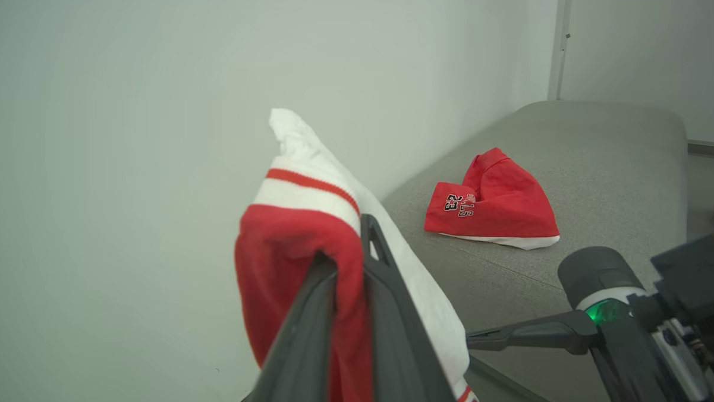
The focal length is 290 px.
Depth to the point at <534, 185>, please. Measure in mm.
481 millimeters

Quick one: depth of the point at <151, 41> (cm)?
36.3 centimeters

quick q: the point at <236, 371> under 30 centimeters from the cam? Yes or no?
No

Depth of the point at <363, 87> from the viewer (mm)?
634 millimeters

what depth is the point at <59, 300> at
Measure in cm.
34.6 centimeters

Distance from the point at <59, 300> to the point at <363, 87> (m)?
0.623 meters

